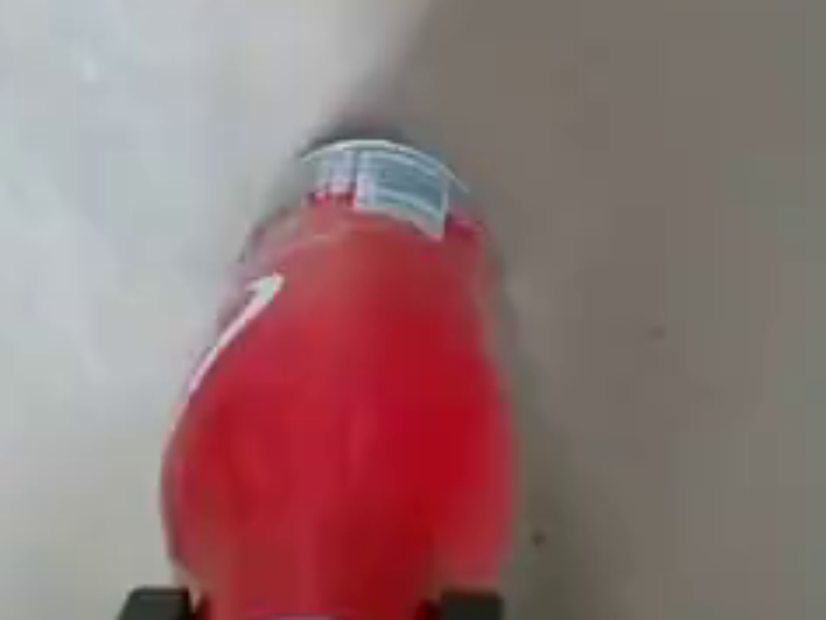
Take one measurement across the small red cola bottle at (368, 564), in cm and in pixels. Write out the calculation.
Real span: about 4.1 cm
Opposite edges: (178, 560), (496, 567)
Span in the image = sqrt((496 - 178)^2 + (567 - 560)^2) = 318 px
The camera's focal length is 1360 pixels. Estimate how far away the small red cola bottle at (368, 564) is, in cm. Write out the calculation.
Depth = focal length * real span / span in the image = 1360 * 4.1 / 318 = 17.5 cm
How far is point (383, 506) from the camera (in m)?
0.163
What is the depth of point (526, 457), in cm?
32.0
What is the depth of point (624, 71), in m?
0.293
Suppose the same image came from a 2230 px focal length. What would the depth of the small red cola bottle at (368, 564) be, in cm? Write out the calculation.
Depth = focal length * real span / span in the image = 2230 * 4.1 / 318 = 28.8 cm
